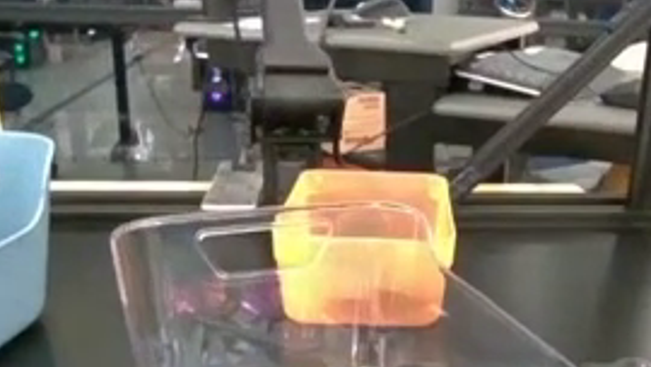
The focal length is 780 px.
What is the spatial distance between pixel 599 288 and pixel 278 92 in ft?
1.08

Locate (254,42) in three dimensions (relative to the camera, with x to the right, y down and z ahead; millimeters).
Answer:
(-101, -208, 1212)

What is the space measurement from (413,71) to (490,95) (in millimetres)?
130

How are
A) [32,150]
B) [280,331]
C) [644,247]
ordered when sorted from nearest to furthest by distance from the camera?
1. [280,331]
2. [32,150]
3. [644,247]

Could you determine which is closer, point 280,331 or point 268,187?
point 280,331

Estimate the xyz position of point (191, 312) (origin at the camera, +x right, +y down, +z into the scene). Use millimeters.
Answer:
(-73, 73, 445)

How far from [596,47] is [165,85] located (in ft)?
10.12

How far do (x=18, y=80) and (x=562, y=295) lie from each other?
136.32 inches

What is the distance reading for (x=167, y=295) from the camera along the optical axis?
0.44 m

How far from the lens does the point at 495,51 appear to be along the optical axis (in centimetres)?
133.5

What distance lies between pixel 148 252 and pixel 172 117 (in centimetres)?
328.5

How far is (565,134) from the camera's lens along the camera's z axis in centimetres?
102.8

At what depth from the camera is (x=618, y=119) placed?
96.9 cm

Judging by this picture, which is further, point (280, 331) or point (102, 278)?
point (102, 278)

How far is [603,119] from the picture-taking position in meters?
0.98

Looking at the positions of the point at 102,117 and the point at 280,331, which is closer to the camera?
the point at 280,331

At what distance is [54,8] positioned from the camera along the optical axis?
3591 mm

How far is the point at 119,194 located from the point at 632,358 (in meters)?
0.53

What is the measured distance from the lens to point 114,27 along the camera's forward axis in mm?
3628

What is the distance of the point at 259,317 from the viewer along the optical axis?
18.55 inches

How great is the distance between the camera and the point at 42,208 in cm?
53.7

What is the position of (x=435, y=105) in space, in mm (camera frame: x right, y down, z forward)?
(165, -115, 1164)

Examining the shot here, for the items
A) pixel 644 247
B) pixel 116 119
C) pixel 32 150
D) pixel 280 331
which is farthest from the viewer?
pixel 116 119
